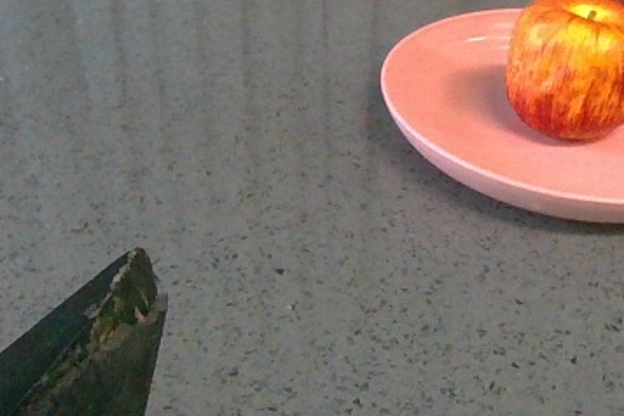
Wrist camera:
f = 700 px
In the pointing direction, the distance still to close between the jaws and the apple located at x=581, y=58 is 20.0 centimeters.
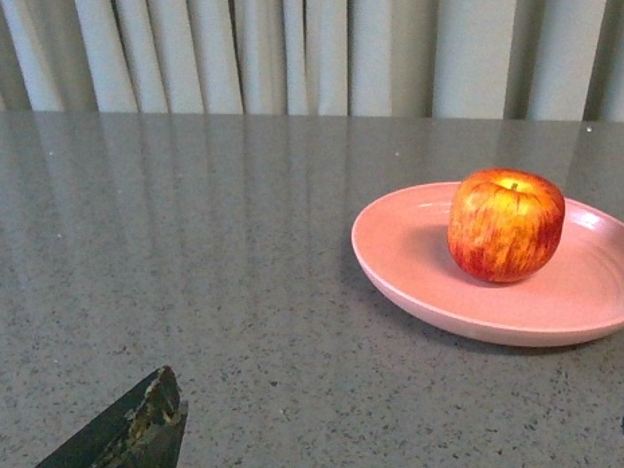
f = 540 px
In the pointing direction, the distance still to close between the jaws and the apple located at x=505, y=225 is 19.9 centimeters.
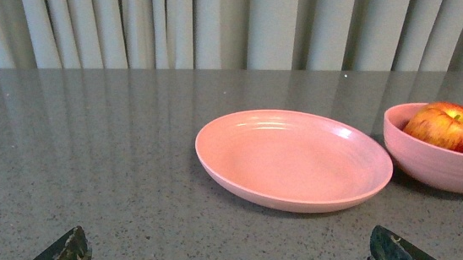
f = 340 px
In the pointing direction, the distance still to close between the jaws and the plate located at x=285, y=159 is 24.4 centimeters.
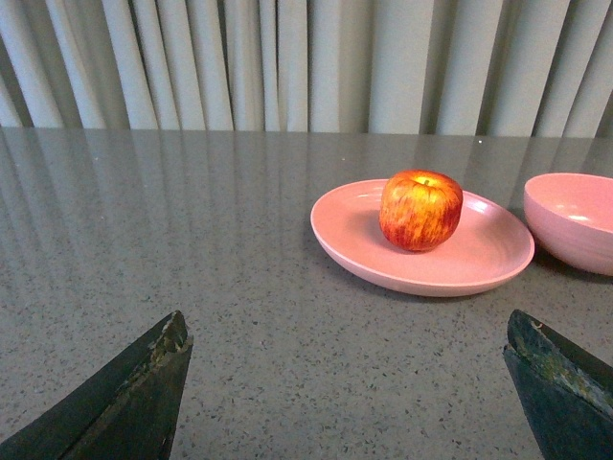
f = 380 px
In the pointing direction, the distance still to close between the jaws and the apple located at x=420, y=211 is 19.9 centimeters.
